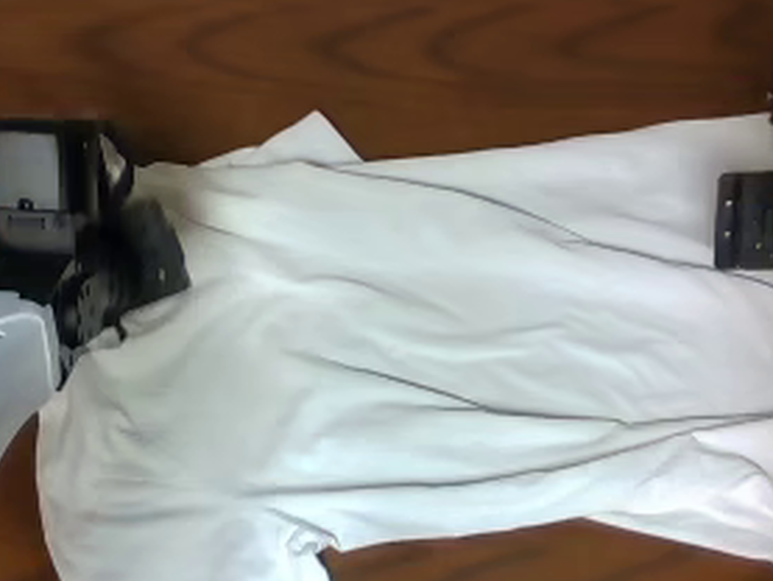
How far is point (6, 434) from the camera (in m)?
0.595
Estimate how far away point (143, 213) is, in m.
0.808
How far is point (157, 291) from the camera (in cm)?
81.9
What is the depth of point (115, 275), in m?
0.769
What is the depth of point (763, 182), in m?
0.864
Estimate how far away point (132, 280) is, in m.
0.798
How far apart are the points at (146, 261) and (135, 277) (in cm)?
1.8
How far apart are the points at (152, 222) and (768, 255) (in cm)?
41.6
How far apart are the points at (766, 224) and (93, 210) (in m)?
0.451
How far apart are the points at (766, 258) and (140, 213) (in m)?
0.422
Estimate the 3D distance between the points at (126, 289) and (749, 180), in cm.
42.3
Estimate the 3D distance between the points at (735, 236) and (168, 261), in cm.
39.2
